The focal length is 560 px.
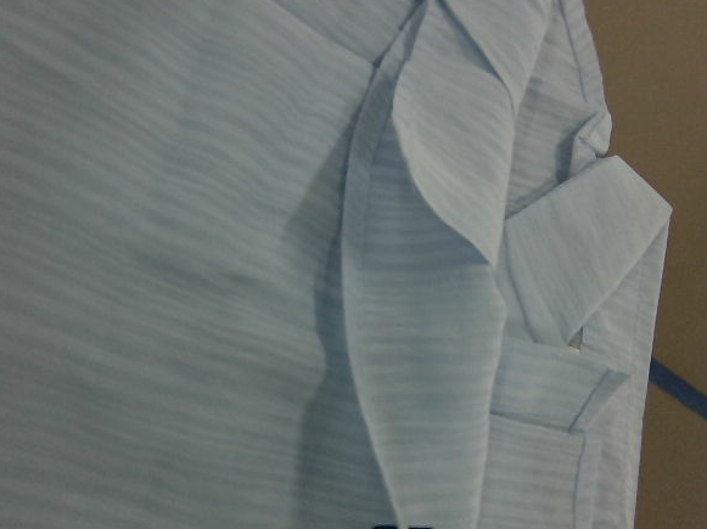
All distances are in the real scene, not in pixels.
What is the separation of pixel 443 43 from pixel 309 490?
0.509 ft

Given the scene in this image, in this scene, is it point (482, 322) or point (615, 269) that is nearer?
point (482, 322)

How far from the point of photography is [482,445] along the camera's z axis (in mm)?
168

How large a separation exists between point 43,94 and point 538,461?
0.190m

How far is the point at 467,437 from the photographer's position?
16.6 centimetres

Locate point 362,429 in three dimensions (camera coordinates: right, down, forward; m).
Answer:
(0.002, 0.048, 0.162)

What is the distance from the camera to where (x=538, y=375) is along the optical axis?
202 millimetres

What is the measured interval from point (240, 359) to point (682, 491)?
195 millimetres

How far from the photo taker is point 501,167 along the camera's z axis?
197 millimetres

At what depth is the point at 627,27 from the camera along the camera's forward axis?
261mm

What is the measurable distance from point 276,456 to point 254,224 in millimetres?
64

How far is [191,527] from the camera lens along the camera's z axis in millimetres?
141

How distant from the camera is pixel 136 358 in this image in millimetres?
141

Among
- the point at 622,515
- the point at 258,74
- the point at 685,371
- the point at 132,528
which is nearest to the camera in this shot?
the point at 132,528

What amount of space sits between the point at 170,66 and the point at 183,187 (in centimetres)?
3.5

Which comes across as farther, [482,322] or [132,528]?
[482,322]

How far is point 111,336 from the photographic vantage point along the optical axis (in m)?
0.139

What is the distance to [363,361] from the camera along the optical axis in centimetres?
16.7

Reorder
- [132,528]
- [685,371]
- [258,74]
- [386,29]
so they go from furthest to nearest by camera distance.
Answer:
[685,371]
[386,29]
[258,74]
[132,528]

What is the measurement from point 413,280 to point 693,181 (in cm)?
17.6

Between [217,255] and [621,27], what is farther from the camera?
[621,27]

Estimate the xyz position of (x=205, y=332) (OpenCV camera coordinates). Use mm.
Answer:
(-39, 18, 148)

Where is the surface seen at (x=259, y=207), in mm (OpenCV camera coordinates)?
(-27, -16, 161)
